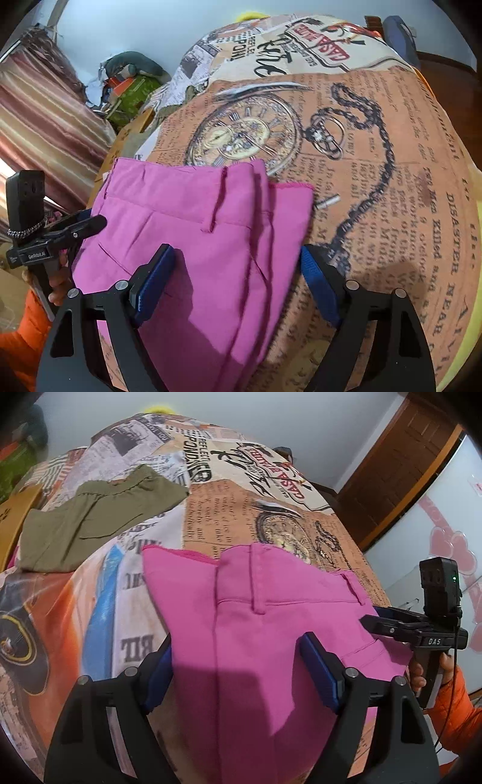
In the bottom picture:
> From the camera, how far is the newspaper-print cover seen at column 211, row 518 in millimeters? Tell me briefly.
Around 213 millimeters.
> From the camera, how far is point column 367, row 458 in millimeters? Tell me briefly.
Around 1366 millimeters.
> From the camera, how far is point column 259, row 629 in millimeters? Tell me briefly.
Around 112 millimeters.
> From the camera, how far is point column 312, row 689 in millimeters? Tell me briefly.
Around 95 millimeters.
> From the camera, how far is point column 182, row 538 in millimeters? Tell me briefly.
Around 181 millimeters.
